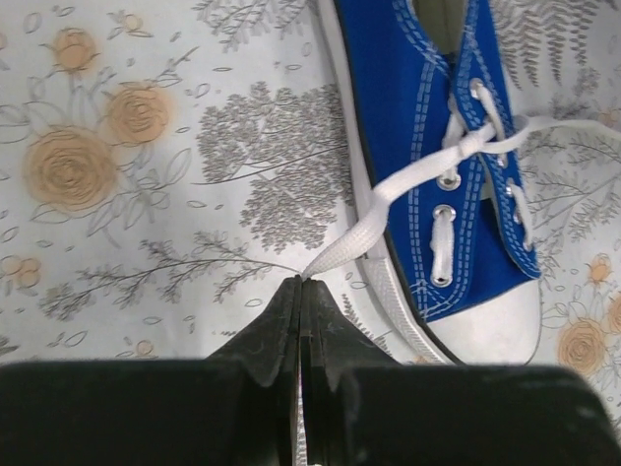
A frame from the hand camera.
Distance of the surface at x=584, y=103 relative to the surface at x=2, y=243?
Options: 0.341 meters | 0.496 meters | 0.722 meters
0.341 meters
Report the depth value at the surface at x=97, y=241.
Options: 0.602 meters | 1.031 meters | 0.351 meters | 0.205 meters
0.205 meters
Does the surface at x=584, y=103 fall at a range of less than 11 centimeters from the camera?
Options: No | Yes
No
